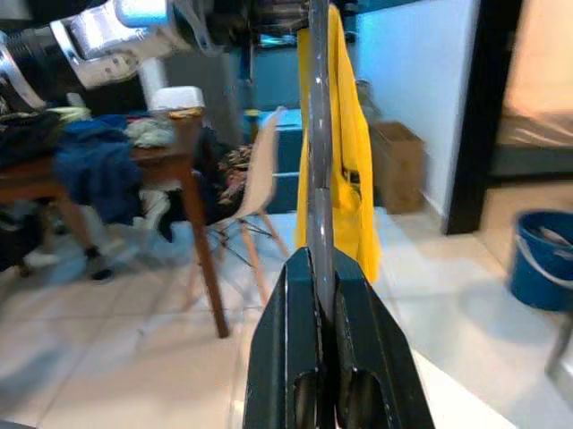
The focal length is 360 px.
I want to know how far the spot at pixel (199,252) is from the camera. approx. 106.2 cm
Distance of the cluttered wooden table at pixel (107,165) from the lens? approx. 89.2 cm
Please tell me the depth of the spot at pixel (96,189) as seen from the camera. approx. 89.6 cm
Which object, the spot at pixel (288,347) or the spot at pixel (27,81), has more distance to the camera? the spot at pixel (27,81)
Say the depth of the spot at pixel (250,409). approx. 6.2 cm
